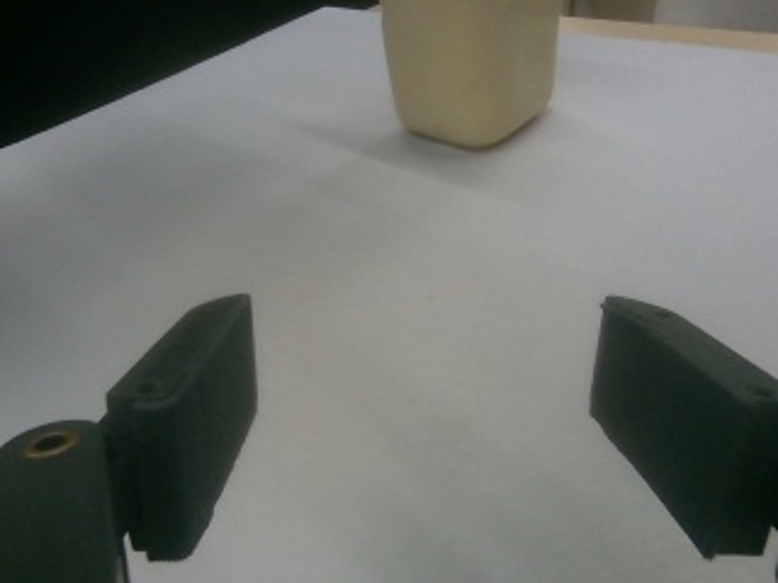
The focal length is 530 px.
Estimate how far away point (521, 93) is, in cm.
30.8
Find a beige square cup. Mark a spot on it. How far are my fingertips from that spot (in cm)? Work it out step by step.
Where the fingertips would meet: at (417, 322), depth ≈ 11.2 cm
Beige square cup: at (468, 47), depth ≈ 27.8 cm
Forward = object depth - fingertip depth = 27.8 - 11.2 = 16.6 cm
Right of the fingertips ≈ 4.0 cm
Down from the fingertips ≈ -13.5 cm
Straight-line distance = √(forward² + right² + down²) = √(16.6² + 4.0² + (-13.5)²) = 21.8 cm
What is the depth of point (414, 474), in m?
0.176
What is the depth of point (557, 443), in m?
0.176
